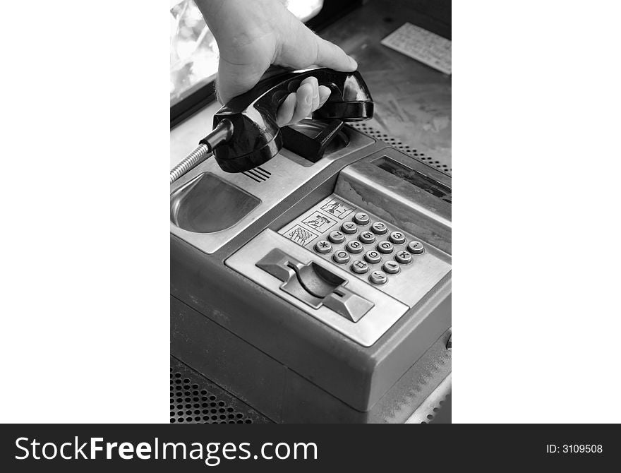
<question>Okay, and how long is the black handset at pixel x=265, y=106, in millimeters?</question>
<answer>191 millimeters</answer>
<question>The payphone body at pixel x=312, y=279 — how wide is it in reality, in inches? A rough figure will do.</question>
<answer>13 inches</answer>
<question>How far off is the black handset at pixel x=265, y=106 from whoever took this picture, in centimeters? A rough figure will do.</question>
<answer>136 centimeters</answer>
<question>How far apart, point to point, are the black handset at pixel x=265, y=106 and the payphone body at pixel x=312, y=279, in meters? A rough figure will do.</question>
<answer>0.22 meters</answer>
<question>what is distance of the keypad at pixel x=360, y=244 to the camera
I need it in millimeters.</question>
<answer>1327 millimeters</answer>
